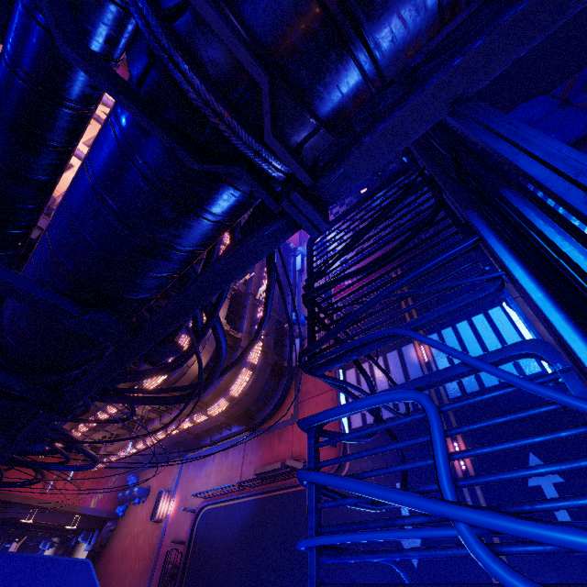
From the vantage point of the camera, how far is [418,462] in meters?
2.19

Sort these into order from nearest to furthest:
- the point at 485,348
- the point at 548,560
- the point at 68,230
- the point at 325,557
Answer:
the point at 325,557
the point at 68,230
the point at 548,560
the point at 485,348

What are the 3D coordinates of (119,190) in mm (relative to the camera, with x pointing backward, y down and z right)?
(-2324, -817, -1376)

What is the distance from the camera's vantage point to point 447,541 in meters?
11.5

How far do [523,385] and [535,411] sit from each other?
0.55 feet

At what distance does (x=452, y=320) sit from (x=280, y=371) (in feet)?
41.3

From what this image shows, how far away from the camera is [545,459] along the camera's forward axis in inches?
428

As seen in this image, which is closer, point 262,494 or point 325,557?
point 325,557

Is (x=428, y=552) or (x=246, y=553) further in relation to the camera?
(x=246, y=553)

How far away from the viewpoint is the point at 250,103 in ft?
5.80

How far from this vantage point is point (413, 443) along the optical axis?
2.29m

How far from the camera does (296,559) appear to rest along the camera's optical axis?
15164 millimetres

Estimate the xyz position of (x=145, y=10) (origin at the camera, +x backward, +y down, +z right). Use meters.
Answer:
(-1.60, -1.54, -0.81)

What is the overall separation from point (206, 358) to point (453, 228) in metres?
18.7

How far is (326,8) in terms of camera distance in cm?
154

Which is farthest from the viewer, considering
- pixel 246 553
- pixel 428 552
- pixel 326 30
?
pixel 246 553

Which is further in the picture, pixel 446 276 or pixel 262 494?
pixel 262 494

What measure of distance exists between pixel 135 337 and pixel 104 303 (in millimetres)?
525

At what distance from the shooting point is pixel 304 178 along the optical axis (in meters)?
1.90

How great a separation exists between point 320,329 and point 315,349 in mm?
368

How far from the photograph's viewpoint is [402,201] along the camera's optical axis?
3900mm

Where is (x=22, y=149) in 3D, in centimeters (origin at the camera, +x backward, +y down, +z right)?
(-280, -138, -258)

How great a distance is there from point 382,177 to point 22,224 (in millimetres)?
5321
